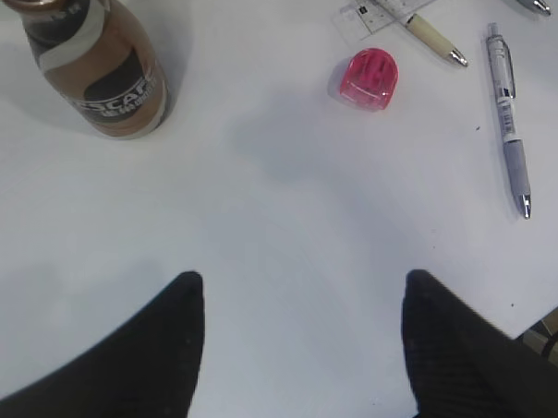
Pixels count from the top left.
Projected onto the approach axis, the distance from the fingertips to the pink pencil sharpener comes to 22 centimetres.
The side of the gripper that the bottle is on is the left.
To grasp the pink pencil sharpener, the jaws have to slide right.
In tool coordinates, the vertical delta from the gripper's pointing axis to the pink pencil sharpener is 3 centimetres up.
